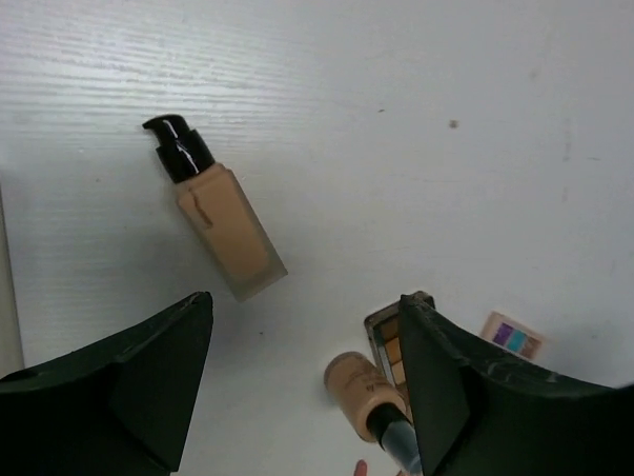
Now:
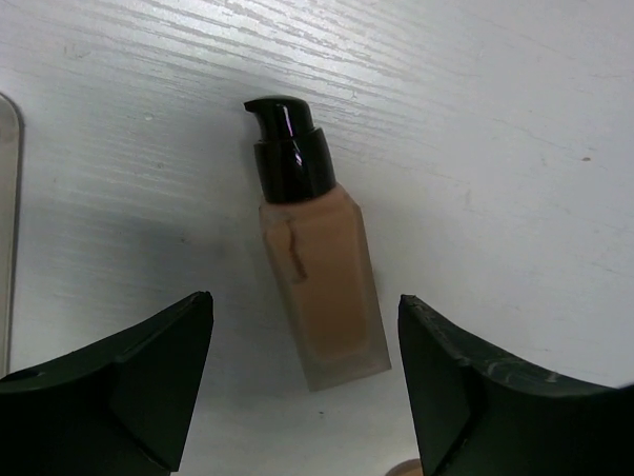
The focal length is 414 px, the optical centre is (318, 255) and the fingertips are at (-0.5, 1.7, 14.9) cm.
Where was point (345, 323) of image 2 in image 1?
[247, 249]
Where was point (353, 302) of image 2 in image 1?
[248, 233]
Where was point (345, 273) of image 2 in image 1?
[236, 214]
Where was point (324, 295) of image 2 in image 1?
[227, 233]
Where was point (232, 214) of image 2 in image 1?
[154, 200]
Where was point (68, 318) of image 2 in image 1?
[59, 305]
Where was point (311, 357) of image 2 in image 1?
[233, 279]
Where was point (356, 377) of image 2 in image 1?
[267, 284]
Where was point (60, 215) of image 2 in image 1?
[36, 230]
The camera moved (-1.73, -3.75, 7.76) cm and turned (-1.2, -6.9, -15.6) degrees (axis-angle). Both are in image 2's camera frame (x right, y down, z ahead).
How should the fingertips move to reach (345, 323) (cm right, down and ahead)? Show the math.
Same point in image 1: (247, 249)
Lens distortion: small
Without the rotation = (247, 249) rotated by (1.2, 6.9, 15.6) degrees = (302, 229)
Parallax in y = 229 − 323 = -94 px
Pixels from centre = 229 − 255 = -26 px
Depth = (focal length × move down − pixels from centre × move ahead) / parallax = (414 × (-3.75) − (-26) × 7.76) / (-94) = (-1552.5 − (-201.76)) / (-94) = -1350.74 / (-94) = 14.4 cm
Right of the camera = (x − centre x) × depth / focal length = (345 − 318) × 14.4 / 414 = 0.9 cm
Down from the camera = (y − centre y) × depth / focal length = (323 − 255) × 14.4 / 414 = 2.4 cm
Offset = (right, down, depth) − fingertips = (0.9, 2.4, 14.4) − (-0.5, 1.7, 14.9) = (1.4, 0.7, -0.5) cm
Between the fingers? yes
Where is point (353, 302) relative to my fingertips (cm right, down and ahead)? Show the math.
Same point in image 1: (248, 233)
Lens distortion: small
Without the rotation = (248, 233) rotated by (1.2, 6.9, 15.6) degrees = (307, 214)
Parallax in y = 214 − 302 = -88 px
Pixels from centre = 214 − 255 = -41 px
Depth = (focal length × move down − pixels from centre × move ahead) / parallax = (414 × (-3.75) − (-41) × 7.76) / (-88) = (-1552.5 − (-318.16)) / (-88) = -1234.34 / (-88) = 14.0 cm
Right of the camera = (x − centre x) × depth / focal length = (353 − 318) × 14.0 / 414 = 1.2 cm
Down from the camera = (y − centre y) × depth / focal length = (302 − 255) × 14.0 / 414 = 1.6 cm
Offset = (right, down, depth) − fingertips = (1.2, 1.6, 14.0) − (-0.5, 1.7, 14.9) = (1.7, -0.1, -0.9) cm
Between the fingers? yes
